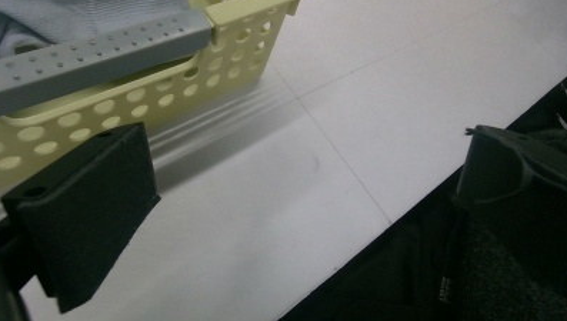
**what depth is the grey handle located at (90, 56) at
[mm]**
100 mm

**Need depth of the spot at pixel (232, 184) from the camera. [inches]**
7.1 in

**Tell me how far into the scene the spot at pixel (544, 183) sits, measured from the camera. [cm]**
6.4 cm

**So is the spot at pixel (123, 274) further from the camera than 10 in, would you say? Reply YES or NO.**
NO

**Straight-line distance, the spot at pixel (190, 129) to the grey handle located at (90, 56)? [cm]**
9.0 cm

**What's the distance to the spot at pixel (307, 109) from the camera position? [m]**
0.219 m

